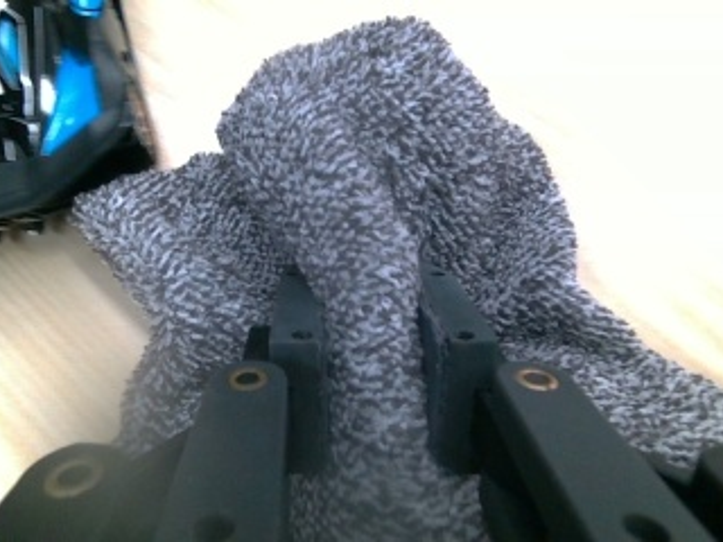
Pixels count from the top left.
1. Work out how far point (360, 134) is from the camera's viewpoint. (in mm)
85
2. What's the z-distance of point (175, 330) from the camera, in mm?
85
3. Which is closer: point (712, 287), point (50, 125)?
point (50, 125)
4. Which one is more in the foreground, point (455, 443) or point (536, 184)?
point (455, 443)
